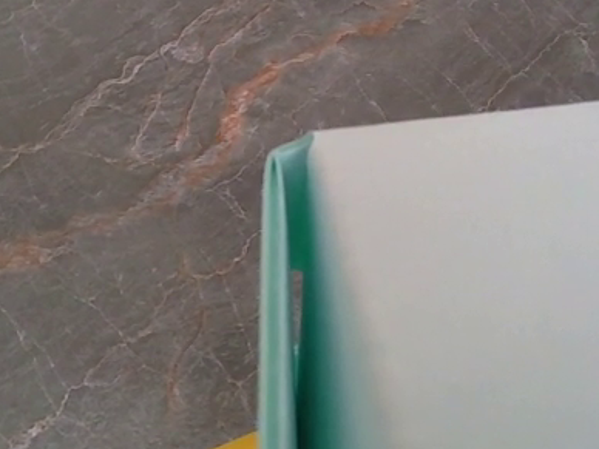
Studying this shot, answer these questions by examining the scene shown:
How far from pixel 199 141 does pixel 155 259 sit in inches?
1.57

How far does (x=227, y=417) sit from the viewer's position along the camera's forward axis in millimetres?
175

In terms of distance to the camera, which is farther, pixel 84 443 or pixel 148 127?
pixel 148 127

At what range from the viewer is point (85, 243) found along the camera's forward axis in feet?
0.60

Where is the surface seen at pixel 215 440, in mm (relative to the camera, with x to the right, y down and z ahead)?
(-24, 62, 173)

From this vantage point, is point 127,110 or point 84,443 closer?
point 84,443

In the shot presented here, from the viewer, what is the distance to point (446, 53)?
208 mm

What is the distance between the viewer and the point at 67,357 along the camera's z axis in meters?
0.17

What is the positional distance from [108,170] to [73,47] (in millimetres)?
43

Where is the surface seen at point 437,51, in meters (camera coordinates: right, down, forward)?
(0.047, -0.059, 0.208)

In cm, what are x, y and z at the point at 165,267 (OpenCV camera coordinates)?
(-4.0, 1.3, 18.2)

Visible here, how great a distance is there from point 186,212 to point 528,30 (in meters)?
0.14

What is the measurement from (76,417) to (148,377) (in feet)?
0.07

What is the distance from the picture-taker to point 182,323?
7.07 inches

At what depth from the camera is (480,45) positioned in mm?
210

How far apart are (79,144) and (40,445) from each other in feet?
0.29

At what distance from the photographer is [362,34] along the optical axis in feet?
0.68

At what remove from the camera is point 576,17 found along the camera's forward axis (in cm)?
21.7

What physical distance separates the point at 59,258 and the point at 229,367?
2.35 inches

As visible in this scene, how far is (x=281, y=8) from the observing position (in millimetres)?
205
